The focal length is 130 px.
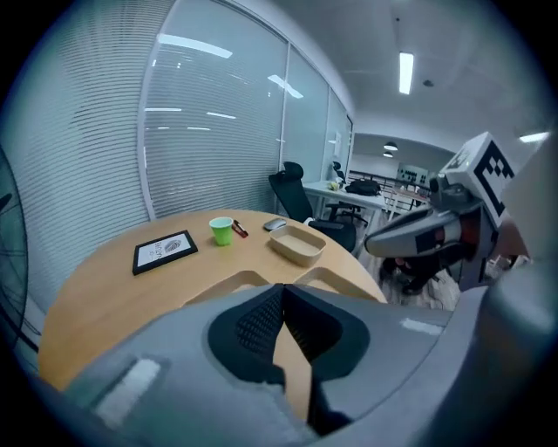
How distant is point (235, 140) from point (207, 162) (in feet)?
0.867

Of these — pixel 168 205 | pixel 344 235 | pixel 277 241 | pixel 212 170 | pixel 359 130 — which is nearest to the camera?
pixel 277 241

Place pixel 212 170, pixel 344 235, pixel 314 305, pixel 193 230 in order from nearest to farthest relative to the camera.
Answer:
pixel 314 305 → pixel 193 230 → pixel 212 170 → pixel 344 235

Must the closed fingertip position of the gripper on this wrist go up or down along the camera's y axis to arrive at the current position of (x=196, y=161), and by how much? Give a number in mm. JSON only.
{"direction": "up", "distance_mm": 417}

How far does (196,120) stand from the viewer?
0.588 meters

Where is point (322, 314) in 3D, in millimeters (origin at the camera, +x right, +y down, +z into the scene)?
(23, 53, 63)

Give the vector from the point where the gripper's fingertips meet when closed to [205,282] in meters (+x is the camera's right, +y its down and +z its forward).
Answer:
(-0.185, 0.092, 0.159)

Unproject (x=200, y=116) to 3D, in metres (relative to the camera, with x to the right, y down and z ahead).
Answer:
(-0.480, -0.629, 0.597)

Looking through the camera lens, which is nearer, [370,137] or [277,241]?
[277,241]

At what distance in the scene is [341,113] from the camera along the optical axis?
6.936 feet

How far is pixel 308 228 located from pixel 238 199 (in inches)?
27.26

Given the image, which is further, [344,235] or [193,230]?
[344,235]

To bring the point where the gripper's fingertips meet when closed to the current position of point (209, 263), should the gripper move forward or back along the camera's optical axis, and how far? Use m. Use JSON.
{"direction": "forward", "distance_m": 0.217}

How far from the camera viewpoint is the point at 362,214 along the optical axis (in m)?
2.600

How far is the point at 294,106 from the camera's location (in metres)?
1.125

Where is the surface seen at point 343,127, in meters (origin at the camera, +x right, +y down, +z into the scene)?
(1.414, -2.101, 2.412)

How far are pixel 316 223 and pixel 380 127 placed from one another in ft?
12.486

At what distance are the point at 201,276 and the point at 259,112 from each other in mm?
1178

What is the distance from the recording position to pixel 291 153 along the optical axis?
1.342 m

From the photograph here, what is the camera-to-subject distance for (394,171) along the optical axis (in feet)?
9.926

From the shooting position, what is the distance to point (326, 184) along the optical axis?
5.827 ft

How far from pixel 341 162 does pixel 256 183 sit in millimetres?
2614

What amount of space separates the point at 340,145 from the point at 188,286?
10.711 ft

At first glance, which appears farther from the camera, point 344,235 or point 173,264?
point 344,235

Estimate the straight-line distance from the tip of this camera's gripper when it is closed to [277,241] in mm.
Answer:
263

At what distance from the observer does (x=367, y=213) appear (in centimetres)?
271.0

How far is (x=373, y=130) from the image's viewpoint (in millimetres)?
2680
